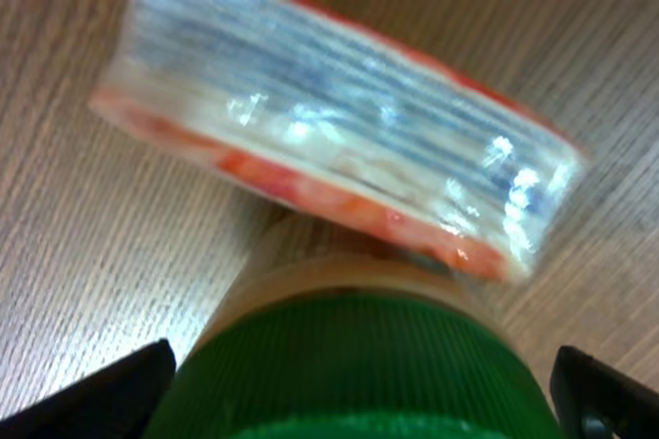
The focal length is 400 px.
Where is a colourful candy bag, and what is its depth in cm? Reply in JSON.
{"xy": [256, 84], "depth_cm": 9.9}
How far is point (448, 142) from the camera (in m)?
0.105
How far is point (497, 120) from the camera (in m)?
0.106
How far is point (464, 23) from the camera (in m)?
0.104
